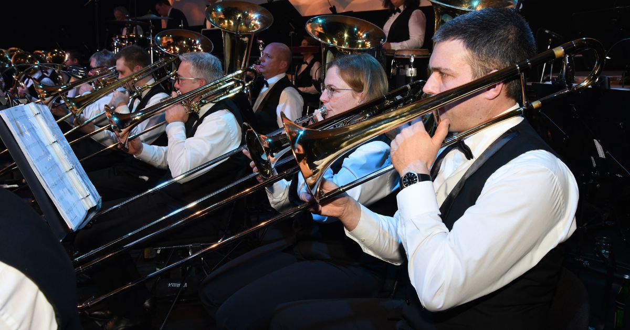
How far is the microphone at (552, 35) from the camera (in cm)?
389.1
